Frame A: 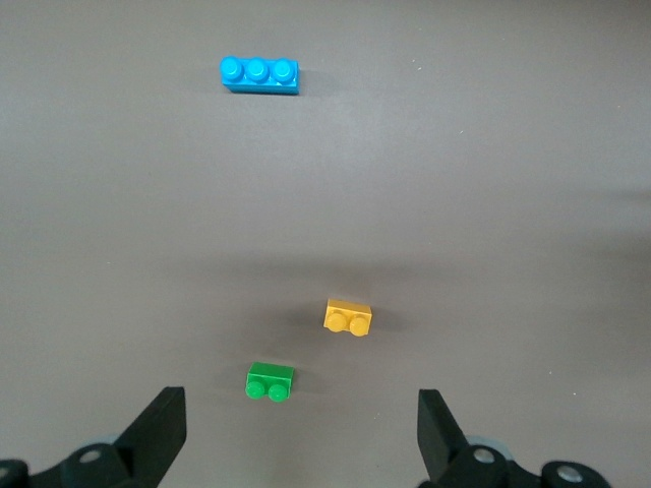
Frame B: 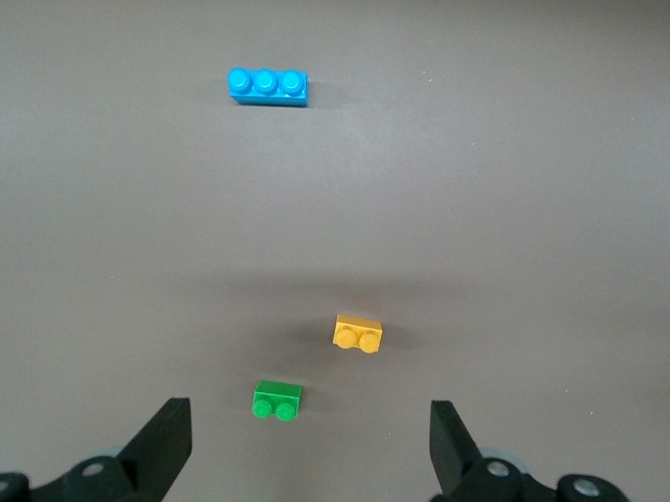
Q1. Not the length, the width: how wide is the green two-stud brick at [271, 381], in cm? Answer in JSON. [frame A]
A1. {"result_cm": 6.5}

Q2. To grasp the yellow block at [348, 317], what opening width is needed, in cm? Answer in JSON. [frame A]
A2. {"result_cm": 4.3}

